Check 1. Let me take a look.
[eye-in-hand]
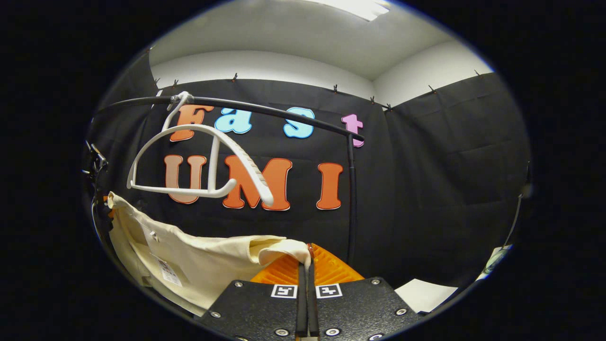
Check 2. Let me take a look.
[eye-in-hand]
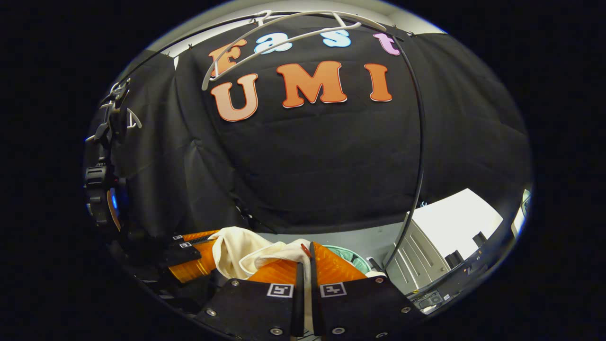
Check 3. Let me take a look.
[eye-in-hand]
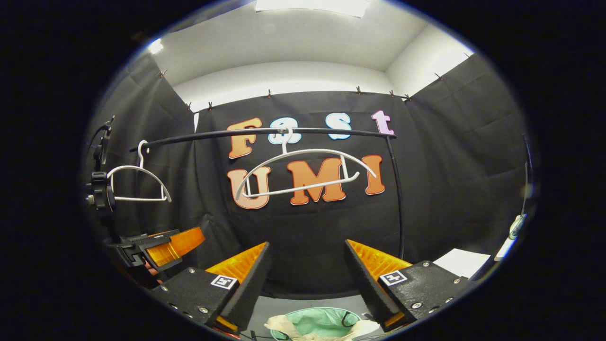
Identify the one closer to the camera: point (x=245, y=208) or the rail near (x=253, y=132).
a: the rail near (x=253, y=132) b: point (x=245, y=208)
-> a
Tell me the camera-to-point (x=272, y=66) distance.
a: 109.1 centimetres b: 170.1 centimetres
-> b
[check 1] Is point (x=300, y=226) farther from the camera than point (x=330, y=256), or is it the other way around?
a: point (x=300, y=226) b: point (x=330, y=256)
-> a
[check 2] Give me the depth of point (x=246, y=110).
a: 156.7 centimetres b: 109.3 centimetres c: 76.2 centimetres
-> c
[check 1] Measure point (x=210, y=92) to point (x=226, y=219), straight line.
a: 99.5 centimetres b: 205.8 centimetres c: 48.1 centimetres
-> a
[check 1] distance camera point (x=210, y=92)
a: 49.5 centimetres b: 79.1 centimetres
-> b
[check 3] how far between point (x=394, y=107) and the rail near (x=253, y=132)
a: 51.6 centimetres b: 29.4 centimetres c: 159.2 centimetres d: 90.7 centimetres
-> c
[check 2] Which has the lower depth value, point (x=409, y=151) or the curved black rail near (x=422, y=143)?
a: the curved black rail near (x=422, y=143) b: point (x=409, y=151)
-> a
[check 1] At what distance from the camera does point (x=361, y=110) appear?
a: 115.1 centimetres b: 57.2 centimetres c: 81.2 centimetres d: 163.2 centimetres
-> a
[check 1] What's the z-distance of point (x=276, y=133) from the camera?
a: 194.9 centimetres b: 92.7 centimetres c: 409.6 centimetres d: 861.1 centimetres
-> b
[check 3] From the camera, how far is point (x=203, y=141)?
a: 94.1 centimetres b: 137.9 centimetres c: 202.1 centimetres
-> a
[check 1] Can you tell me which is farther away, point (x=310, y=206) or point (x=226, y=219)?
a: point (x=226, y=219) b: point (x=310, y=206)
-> b
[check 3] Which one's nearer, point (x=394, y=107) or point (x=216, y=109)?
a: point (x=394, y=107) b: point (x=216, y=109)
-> b
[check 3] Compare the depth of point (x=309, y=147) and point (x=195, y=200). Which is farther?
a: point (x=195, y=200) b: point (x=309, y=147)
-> b
